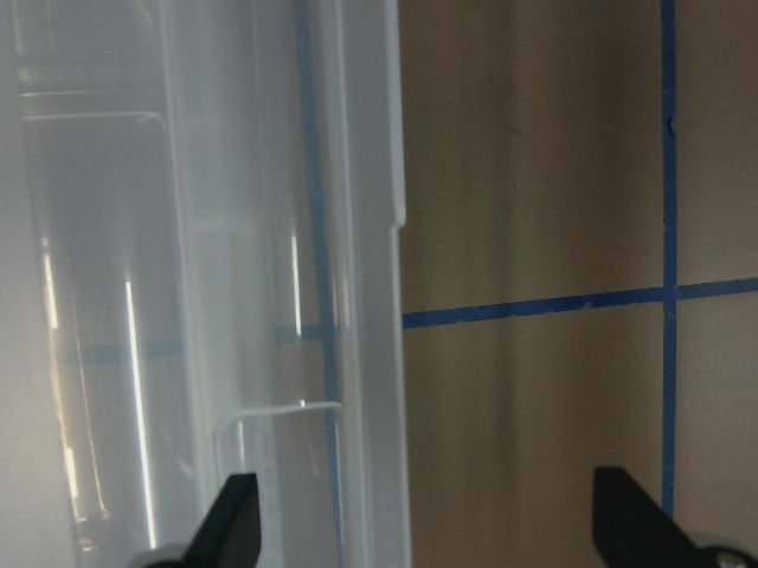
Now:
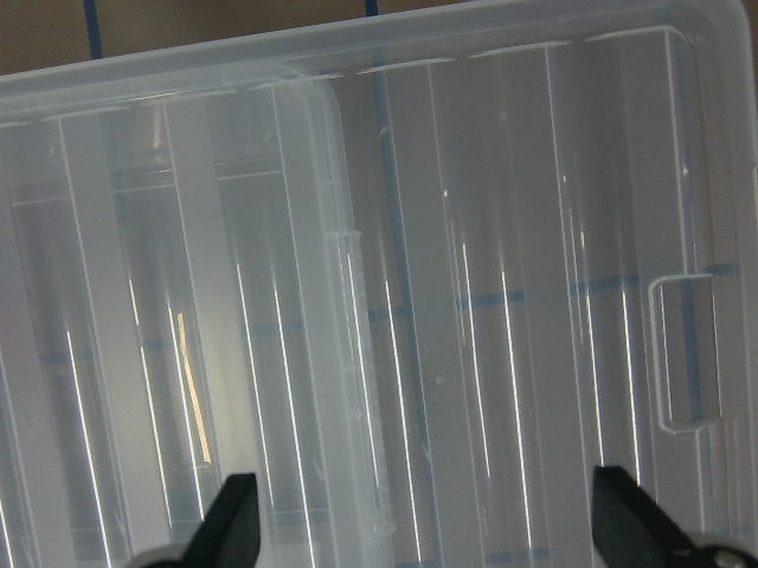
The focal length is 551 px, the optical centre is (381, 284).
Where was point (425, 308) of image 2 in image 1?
[351, 328]
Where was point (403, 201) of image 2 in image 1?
[328, 176]
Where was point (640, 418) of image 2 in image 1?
hidden
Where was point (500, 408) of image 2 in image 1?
[442, 462]
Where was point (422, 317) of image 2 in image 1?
[346, 341]
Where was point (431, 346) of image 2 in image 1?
[357, 380]
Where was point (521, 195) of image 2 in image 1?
[489, 181]
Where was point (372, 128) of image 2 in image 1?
[288, 65]
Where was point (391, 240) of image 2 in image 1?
[308, 231]
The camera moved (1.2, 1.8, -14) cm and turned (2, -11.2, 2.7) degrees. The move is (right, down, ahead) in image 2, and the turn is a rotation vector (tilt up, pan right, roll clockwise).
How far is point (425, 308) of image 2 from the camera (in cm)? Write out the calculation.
In image 1: (351, 328)
Lens distortion: small
Without the rotation = (351, 328) rotated by (-2, 11.2, -2.7) degrees = (462, 347)
Disparity in y = 347 − 308 = 39 px
Pixels from centre = 347 − 284 = 63 px
Depth = (focal length × move down − pixels from centre × move ahead) ÷ disparity = (551 × 1.8 − 63 × (-14)) ÷ 39 = (991.8 − (-882)) ÷ 39 = 1873.8 ÷ 39 = 48.0 cm
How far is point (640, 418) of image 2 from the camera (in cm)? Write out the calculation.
In image 1: hidden, so can't triangulate
Depth ≈ 48.6 cm
